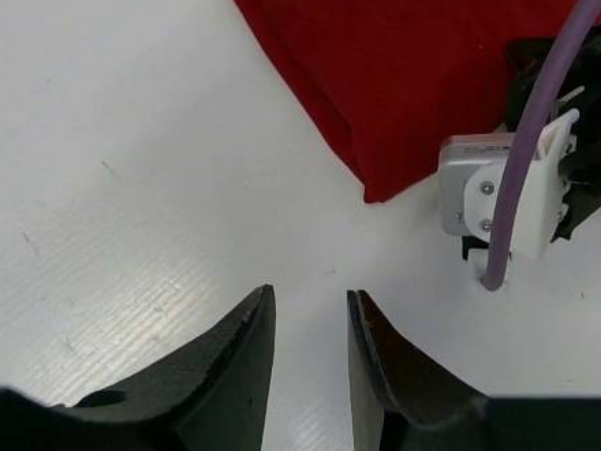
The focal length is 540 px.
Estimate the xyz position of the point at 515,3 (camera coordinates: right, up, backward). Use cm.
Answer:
(15.0, 15.5, -36.6)

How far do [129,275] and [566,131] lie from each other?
253 millimetres

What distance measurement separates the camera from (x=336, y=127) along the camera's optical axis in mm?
346

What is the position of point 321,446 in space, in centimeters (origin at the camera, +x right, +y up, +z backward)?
(1.3, -13.5, -32.3)

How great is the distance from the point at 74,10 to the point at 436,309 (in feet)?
0.997

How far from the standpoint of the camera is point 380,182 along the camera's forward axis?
0.340 meters

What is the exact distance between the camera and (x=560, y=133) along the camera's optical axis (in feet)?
0.742

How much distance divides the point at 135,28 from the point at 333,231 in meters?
0.185

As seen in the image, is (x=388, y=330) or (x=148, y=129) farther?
(x=148, y=129)

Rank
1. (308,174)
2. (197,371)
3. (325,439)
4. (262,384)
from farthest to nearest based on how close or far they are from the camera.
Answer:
(308,174)
(325,439)
(262,384)
(197,371)

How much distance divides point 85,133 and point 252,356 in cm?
27.9

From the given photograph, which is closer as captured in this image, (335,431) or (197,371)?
(197,371)

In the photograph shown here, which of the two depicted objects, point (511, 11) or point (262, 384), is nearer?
point (262, 384)

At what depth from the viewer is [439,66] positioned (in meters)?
0.353

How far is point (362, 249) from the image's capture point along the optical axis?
1.131 feet

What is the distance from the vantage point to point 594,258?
1.178ft

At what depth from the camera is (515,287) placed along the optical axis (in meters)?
0.350

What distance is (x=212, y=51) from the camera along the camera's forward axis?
0.357 m

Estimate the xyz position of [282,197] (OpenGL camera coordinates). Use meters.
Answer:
(-0.011, 0.018, -0.346)

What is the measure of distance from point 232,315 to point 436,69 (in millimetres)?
285

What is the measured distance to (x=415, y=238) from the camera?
1.146 ft

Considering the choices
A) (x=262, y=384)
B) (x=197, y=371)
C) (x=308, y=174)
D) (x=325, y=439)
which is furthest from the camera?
(x=308, y=174)

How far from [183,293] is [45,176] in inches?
4.35
